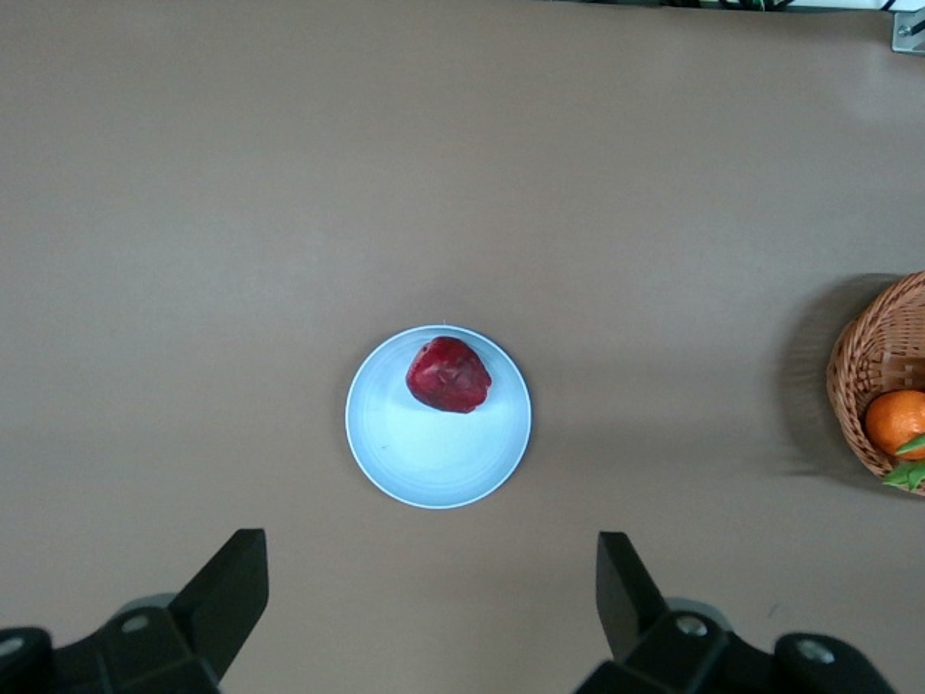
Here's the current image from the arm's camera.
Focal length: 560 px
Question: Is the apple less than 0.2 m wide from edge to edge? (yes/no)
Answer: Yes

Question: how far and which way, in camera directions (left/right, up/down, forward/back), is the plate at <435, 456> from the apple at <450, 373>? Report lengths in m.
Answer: Left: 0.019 m, down: 0.095 m and forward: 0.087 m

